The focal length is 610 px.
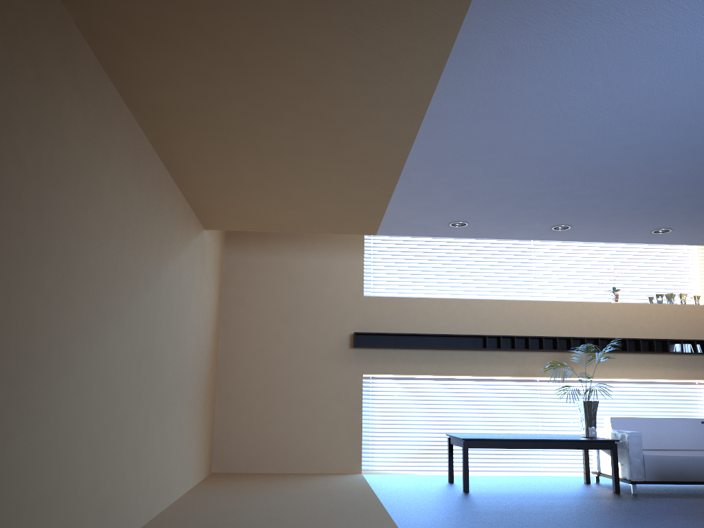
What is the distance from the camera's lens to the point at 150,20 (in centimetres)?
328

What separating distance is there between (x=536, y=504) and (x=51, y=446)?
192 inches

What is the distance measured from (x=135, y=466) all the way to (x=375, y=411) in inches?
191

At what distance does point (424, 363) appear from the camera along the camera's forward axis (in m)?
8.95

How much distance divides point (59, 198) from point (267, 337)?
19.1ft

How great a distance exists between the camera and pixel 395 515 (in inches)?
218

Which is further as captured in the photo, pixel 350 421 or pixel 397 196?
pixel 350 421

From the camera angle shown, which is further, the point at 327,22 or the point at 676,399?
the point at 676,399

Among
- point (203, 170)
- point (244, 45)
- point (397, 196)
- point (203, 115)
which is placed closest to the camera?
point (244, 45)

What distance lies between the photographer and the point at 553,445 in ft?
23.7

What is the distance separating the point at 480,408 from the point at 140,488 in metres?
5.68

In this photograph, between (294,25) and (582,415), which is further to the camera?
(582,415)

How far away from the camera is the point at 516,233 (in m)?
7.35

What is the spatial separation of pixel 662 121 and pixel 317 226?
389 cm

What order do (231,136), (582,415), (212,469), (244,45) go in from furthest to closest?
(212,469) → (582,415) → (231,136) → (244,45)

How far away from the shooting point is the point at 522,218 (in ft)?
22.2

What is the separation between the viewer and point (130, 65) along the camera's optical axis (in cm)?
372

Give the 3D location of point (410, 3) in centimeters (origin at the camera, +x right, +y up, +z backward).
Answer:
(29, 141, -309)

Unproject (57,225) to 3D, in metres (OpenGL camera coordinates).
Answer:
(-1.53, 0.28, -3.16)

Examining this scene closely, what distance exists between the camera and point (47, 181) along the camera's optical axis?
304 centimetres

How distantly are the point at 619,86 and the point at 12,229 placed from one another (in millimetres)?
3563

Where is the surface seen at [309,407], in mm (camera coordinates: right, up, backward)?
(-615, -1821, -8721)

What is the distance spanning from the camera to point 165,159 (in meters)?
5.20
